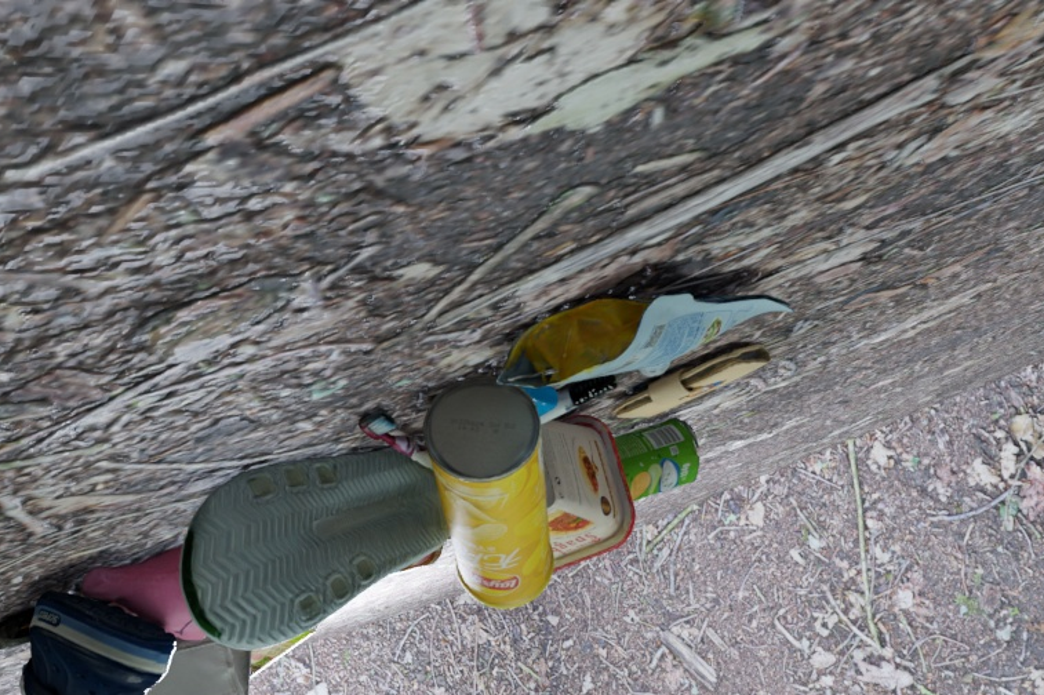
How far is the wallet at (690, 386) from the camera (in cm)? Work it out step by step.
Edges: (613, 418), (765, 347)
Real size parallel to the image plane ≈ 13.4 cm
Size in pixels = √((765 - 613)² + (418 - 347)²) = 168 px
Focal length ≈ 1270 px
Depth = focal length × real size / size in pixels = 1270 × 13.4 / 168 = 101.3 cm
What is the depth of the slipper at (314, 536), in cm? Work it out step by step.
Edges: (180, 584), (440, 499)
Real size parallel to the image plane ≈ 17.9 cm
Size in pixels = √((440 - 180)² + (584 - 499)²) = 274 px
Depth = focal length × real size / size in pixels = 1270 × 17.9 / 274 = 83.0 cm
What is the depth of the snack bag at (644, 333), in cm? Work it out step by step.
Edges: (524, 333), (790, 311)
Real size parallel to the image plane ≈ 15.3 cm
Size in pixels = √((790 - 524)² + (333 - 311)²) = 267 px
Depth = focal length × real size / size in pixels = 1270 × 15.3 / 267 = 72.8 cm
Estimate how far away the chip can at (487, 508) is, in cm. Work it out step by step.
Edges: (470, 382), (525, 604)
Real size parallel to the image plane ≈ 14.9 cm
Size in pixels = √((525 - 470)² + (604 - 382)²) = 229 px
Depth = focal length × real size / size in pixels = 1270 × 14.9 / 229 = 82.6 cm
